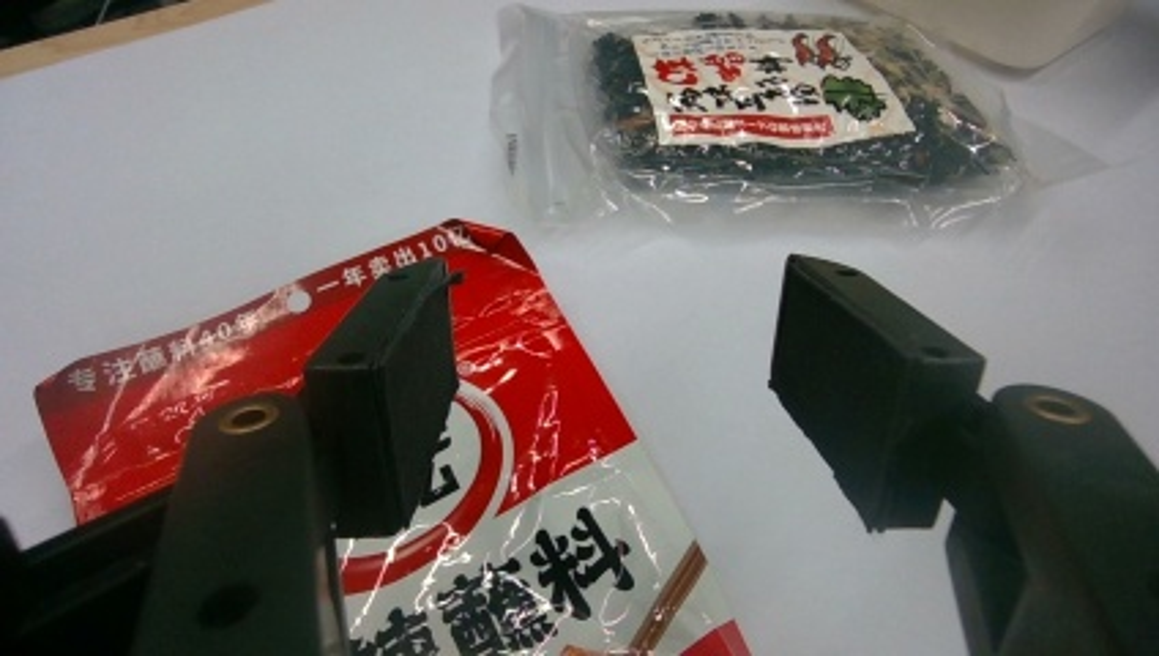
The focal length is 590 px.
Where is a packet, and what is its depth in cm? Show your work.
Position in the image: (665, 110)
Edges: (492, 112), (1003, 124)
Size in the image = √((1003 − 492)² + (124 − 112)²) = 511 px
Actual size ≈ 25.8 cm
Depth = focal length × actual size / size in the image = 590 × 25.8 / 511 = 29.8 cm
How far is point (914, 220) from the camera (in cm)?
26.6
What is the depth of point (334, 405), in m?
0.075
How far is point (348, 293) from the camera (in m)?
0.199
